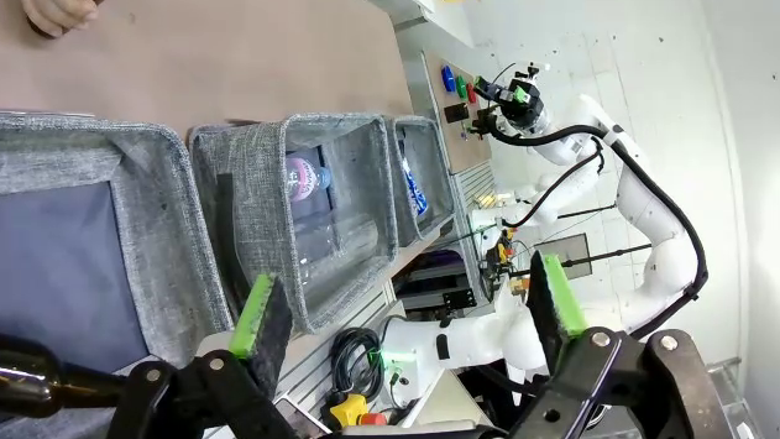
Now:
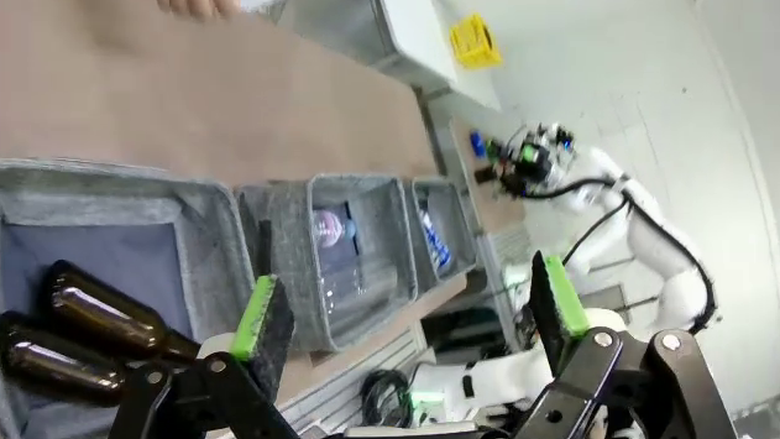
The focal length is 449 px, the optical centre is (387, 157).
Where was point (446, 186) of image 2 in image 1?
[425, 125]
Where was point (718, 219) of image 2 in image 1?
[686, 174]
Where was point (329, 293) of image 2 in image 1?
[303, 261]
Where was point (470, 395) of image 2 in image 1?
[445, 356]
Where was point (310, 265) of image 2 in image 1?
[283, 230]
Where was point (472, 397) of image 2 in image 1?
[447, 359]
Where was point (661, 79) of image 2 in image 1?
[638, 29]
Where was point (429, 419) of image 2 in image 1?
[400, 381]
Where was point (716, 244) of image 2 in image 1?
[681, 199]
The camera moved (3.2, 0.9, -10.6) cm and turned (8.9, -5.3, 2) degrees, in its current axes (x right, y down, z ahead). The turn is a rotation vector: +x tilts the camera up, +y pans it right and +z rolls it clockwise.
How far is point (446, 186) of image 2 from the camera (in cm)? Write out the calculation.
In image 1: (425, 125)
Lens distortion: small
Without the rotation = (425, 125) rotated by (-8.9, 5.3, -2) degrees = (467, 193)
Disparity in x = 467 - 446 = 21 px
Pixels from centre = 467 - 387 = 80 px
Depth = (focal length * move right - pixels from centre * move ahead) / disparity = (449 * 3.2 - 80 * (-10.6)) / 21 = (1436.8 - (-848)) / 21 = 2284.8 / 21 = 108.8 cm
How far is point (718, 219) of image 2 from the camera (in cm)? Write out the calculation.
In image 1: (686, 174)
Lens distortion: too large to triangulate
Depth ~ 278.8 cm
